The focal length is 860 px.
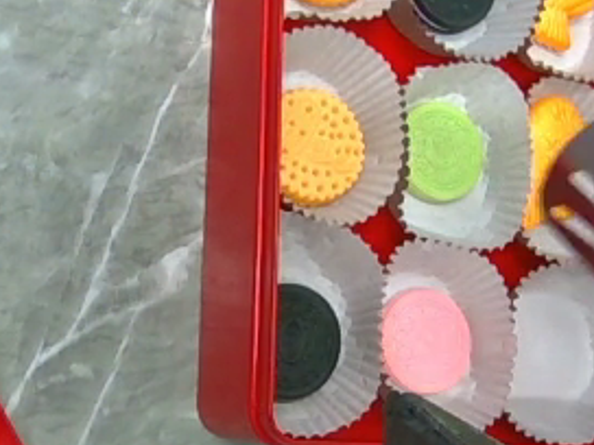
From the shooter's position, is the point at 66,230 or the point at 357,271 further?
the point at 357,271

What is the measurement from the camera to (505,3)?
1.353 feet

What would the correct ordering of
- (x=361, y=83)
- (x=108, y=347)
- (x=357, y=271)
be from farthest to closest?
(x=361, y=83)
(x=357, y=271)
(x=108, y=347)

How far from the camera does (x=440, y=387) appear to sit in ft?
1.21

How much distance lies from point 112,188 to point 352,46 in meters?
0.11

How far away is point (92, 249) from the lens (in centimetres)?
32.5

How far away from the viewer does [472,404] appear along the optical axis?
0.36 meters

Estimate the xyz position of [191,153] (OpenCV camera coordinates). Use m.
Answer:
(-0.044, -0.028, 0.350)

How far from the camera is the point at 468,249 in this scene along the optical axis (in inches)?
14.79

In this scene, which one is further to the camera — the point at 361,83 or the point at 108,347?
the point at 361,83

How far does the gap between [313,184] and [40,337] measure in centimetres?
12.6

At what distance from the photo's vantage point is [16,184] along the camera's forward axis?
316 millimetres

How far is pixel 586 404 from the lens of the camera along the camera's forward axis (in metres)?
0.41

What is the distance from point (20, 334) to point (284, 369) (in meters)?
0.10

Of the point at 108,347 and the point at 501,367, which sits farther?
the point at 501,367

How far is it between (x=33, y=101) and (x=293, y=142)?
0.10m

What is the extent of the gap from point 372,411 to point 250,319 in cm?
7.6

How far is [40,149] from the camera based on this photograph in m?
0.32

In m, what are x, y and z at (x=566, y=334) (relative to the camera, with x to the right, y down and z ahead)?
(0.124, 0.053, 0.416)

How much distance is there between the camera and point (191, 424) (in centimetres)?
33.1

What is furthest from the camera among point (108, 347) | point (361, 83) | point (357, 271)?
point (361, 83)

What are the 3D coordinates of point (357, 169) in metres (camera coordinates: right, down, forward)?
(0.024, -0.021, 0.364)

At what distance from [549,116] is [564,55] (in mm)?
44
